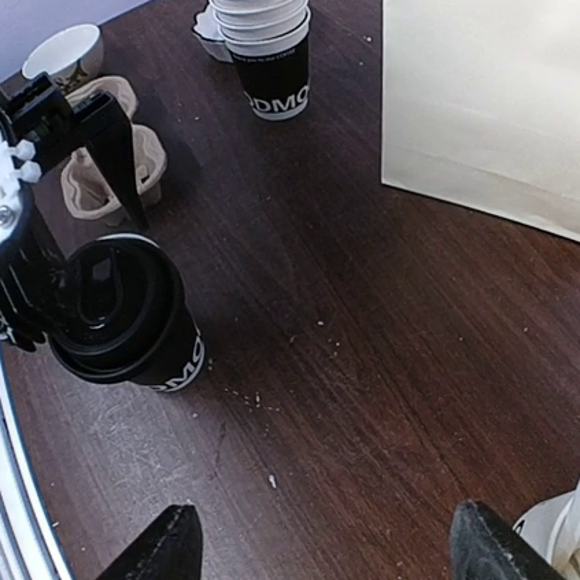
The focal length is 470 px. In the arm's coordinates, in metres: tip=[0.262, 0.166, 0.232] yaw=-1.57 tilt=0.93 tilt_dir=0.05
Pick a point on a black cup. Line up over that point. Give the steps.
Black cup: pixel (133, 331)
Where the gripper would land: (345, 525)
Offset right in the image: about -0.104 m
Offset up in the image: about 0.092 m
Image right, in the arm's axes = (cos(yaw), sin(yaw)) = (cos(-1.57), sin(-1.57)) = (0.001, -1.000)
Image up, in the arm's axes = (-sin(yaw), cos(yaw)) = (1.000, 0.001)
Move = offset right * image right + offset up * image up = -0.104 * (0.001, -1.000) + 0.092 * (1.000, 0.001) = (0.092, 0.104) m
Goal = tip + move = (0.262, 0.166) + (0.092, 0.104) = (0.354, 0.270) m
Distance to move = sqrt(0.092^2 + 0.104^2) = 0.139 m
Lined up to begin with (within 0.02 m)? 0.139 >= 0.02, so no
